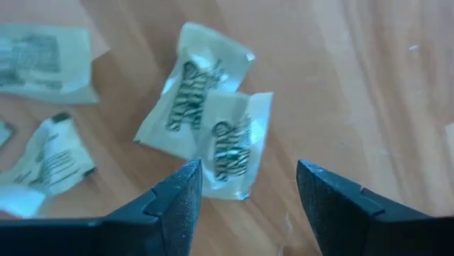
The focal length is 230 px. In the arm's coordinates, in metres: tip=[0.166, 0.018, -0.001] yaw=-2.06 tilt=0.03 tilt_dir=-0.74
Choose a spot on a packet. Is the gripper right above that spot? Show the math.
Packet: at (45, 50)
Where the gripper would land: (250, 158)
Gap right in the picture ~ -0.092 m
Gap up in the picture ~ 0.053 m
Picture right, in the arm's axes = (cos(yaw), sin(yaw)) = (cos(-2.06), sin(-2.06)) = (-0.470, -0.883)
Picture up, in the arm's axes = (-sin(yaw), cos(yaw)) = (0.883, -0.470)
Move = gap right * picture right + gap up * picture up = -0.092 * (-0.470, -0.883) + 0.053 * (0.883, -0.470) = (0.090, 0.056) m
New position = tip + move = (0.166, 0.018) + (0.090, 0.056) = (0.256, 0.074) m
Length of the move = sqrt(0.090**2 + 0.056**2) = 0.106 m
Lined up (within 0.02 m)? 0.106 >= 0.02, so no
